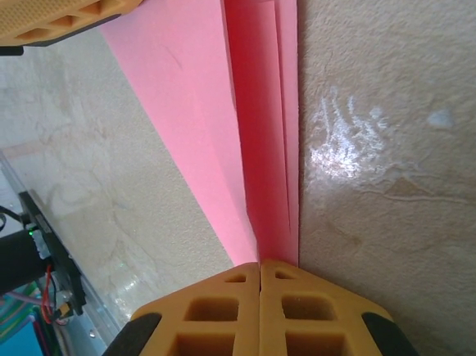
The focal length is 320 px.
Operator: Alignment to the pink paper at (x=174, y=62), two components please: lateral and vertical. No need to be exact.
Robot: left 3 cm / up 5 cm
Operator: Along the tool's pointing axis, how far past the tip is the pink paper at (x=174, y=62)? No need to be exact.
Robot: 4 cm
